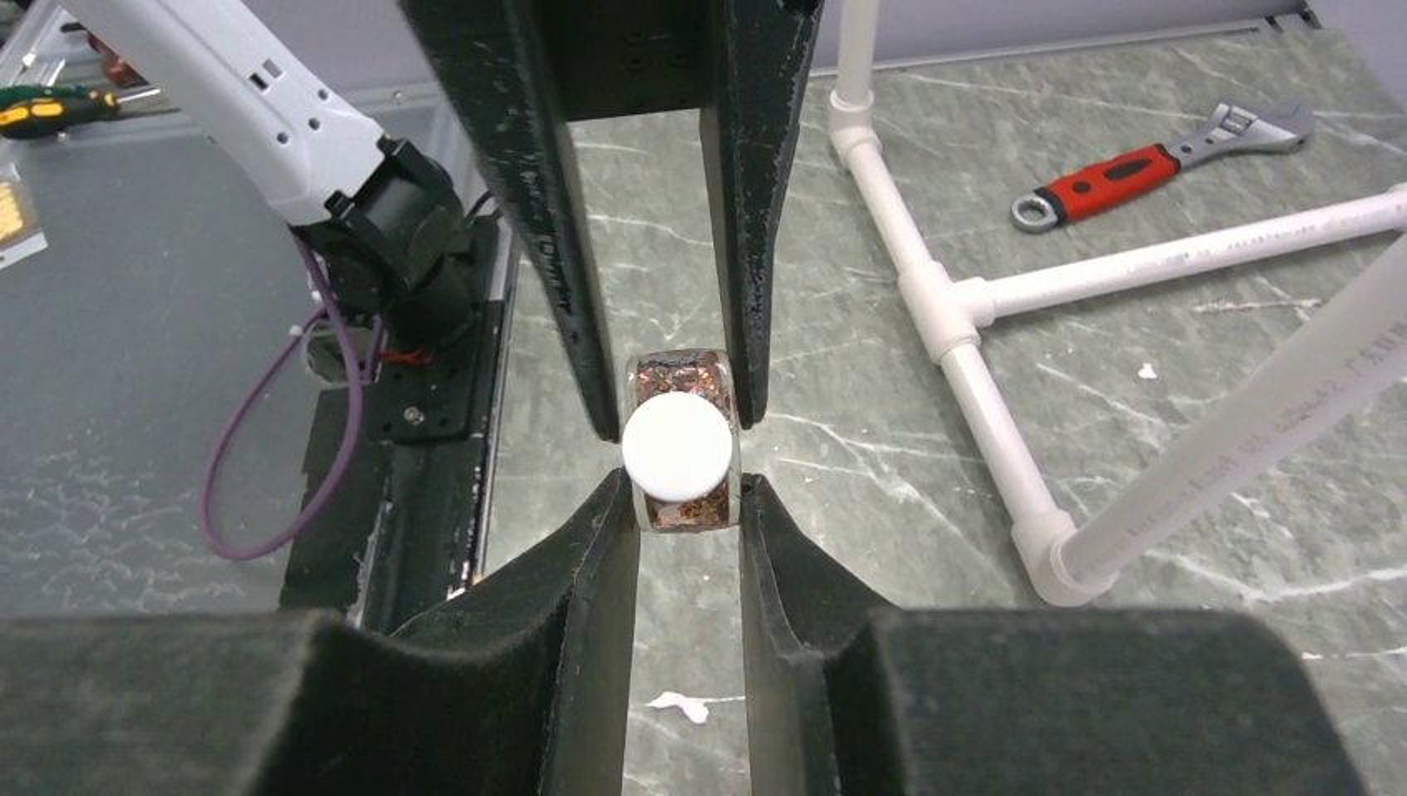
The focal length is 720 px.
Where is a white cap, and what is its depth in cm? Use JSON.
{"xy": [676, 438], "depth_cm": 10.3}
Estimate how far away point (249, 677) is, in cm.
3.2
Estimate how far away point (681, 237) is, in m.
0.56
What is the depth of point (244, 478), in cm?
48.8
